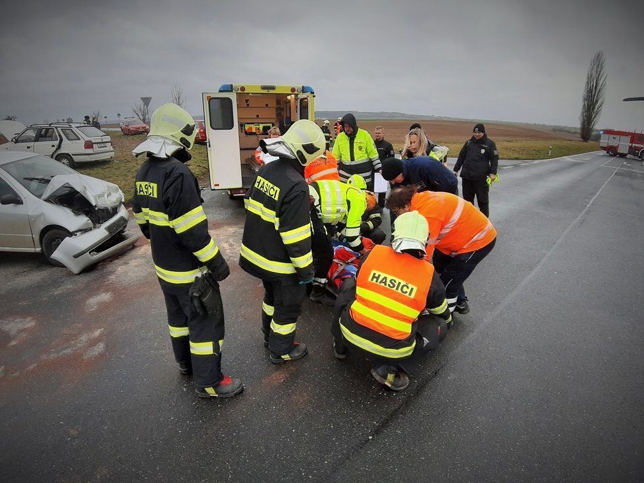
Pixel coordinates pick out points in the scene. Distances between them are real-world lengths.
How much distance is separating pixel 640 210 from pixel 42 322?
13348 mm

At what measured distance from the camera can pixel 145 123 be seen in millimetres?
30891

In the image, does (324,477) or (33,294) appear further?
(33,294)

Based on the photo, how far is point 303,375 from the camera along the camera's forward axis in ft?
10.2

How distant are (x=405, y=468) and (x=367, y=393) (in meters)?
0.68

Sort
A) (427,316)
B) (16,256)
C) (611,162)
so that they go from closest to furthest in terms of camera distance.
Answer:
(427,316), (16,256), (611,162)

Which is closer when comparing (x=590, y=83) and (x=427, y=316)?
(x=427, y=316)

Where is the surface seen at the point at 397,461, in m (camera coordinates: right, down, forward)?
(0.49, 1.44, 2.34)

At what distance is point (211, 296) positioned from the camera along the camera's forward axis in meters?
2.61

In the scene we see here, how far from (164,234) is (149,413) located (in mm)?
1369

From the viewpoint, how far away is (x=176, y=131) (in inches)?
99.0

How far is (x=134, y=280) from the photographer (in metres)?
4.82

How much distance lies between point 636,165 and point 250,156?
27322 mm

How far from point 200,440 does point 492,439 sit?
2.03 metres

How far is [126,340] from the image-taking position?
11.7 feet

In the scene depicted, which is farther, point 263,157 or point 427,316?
point 263,157

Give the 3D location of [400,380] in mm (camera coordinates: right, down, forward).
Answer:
(648, 1141, 2957)

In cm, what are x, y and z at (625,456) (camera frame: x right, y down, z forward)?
(204, 144, 241)

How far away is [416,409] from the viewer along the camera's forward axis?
9.07 ft

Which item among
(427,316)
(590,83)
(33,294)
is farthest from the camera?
(590,83)

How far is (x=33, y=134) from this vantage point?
13.8 m

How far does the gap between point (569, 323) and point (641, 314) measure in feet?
3.48

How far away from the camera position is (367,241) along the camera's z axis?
4.36 metres
